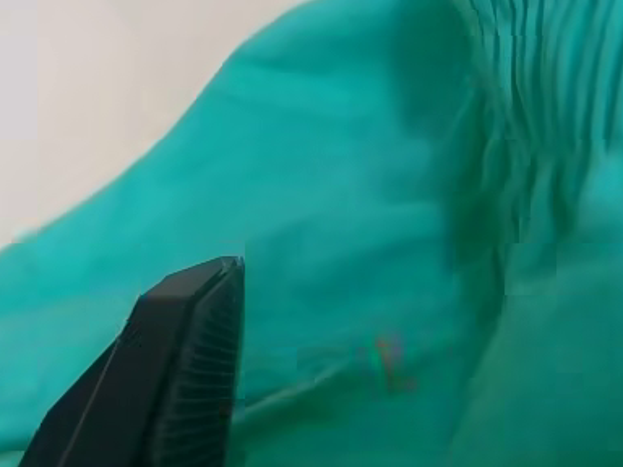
Q: Is the camera closer to the spot at [338, 362] than to the spot at [182, 352]? (Y/N)
A: N.
Q: Work out which of the spot at [103, 443] and the spot at [12, 274] is closer to the camera.
A: The spot at [103, 443].
Q: From this vantage point, how far off is the spot at [104, 425]?
A: Approximately 6.6 centimeters.
Q: How far is the spot at [93, 237] from me, looking through this camera?
A: Approximately 17.2 centimeters.
Q: Report the point-to-point distance between the spot at [338, 362] and the spot at [182, 352].
A: Approximately 4.5 centimeters.
Q: Find the real distance, not the image one, between the spot at [103, 443] and the spot at [104, 425].
A: Approximately 0.2 centimeters.
